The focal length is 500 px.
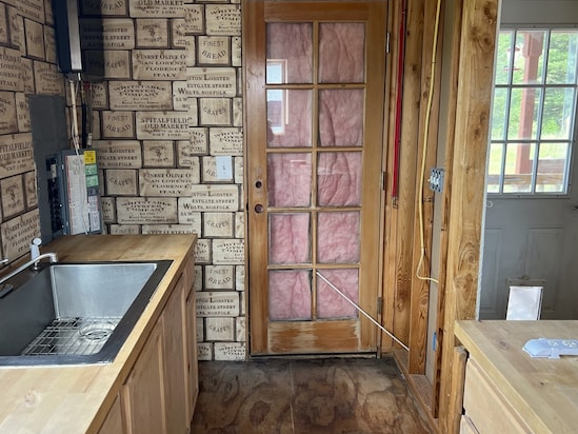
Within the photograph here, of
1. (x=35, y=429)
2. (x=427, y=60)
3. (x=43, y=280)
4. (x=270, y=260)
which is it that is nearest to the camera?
(x=35, y=429)

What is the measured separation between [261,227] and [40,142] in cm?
127

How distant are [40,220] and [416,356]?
2004 millimetres

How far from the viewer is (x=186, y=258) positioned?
2184mm

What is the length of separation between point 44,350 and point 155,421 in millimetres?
447

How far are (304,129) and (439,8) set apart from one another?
0.92 m

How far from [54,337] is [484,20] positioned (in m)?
1.89

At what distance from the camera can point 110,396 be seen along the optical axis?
1.08m

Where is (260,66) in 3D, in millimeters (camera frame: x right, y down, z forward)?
(-156, -820, 2738)

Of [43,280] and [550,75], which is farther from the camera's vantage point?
[550,75]

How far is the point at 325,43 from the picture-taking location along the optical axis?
2.77 m

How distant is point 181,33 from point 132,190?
0.89 meters

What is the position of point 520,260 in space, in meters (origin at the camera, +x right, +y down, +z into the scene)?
(1.46, 0.28, 3.25)

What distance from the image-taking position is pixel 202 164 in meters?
2.78

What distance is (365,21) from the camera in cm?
276

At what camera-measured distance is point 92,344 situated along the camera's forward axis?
1681 mm

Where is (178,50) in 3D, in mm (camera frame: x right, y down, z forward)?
(-589, -889, 2652)

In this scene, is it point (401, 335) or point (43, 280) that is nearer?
point (43, 280)

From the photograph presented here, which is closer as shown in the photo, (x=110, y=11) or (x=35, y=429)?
(x=35, y=429)

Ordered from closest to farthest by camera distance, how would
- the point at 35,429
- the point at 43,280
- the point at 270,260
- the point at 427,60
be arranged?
the point at 35,429 < the point at 43,280 < the point at 427,60 < the point at 270,260

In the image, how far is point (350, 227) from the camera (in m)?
2.97

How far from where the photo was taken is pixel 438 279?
7.33 feet

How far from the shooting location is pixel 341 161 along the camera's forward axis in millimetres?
2892
